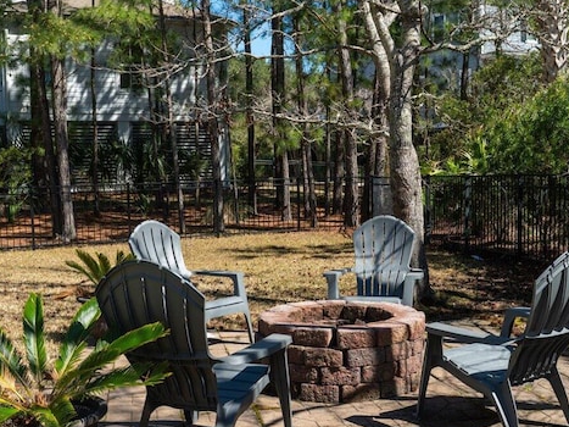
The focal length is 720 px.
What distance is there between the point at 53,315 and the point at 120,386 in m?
5.23

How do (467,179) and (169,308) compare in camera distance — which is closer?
(169,308)

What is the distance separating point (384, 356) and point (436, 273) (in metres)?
6.19

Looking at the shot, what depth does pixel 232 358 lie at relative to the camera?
3763mm

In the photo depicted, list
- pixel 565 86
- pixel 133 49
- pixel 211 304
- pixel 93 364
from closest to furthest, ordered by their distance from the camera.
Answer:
pixel 93 364
pixel 211 304
pixel 565 86
pixel 133 49

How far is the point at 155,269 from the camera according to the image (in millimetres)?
3633

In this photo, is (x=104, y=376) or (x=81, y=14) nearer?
(x=104, y=376)

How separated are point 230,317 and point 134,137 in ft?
62.4

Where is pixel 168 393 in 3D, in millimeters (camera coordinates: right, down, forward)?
(-615, 956, 3860)

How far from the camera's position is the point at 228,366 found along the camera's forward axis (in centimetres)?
433

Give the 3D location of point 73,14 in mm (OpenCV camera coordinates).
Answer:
(-4819, -4557, 16924)

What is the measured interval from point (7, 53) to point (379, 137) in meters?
11.5

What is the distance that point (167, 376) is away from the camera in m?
3.60

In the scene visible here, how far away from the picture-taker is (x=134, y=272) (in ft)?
12.2

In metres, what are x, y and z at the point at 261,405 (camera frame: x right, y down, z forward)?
(-0.16, 1.30, 4.89)

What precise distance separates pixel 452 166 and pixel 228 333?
941 cm

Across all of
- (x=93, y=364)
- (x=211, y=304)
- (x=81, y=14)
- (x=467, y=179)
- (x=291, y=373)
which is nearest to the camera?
(x=93, y=364)

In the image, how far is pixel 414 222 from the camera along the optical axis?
335 inches

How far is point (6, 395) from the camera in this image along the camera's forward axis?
326cm

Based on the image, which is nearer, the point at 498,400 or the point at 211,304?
the point at 498,400

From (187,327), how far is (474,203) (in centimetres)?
1016

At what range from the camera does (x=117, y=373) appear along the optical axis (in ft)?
11.2

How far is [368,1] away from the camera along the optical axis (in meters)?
8.10
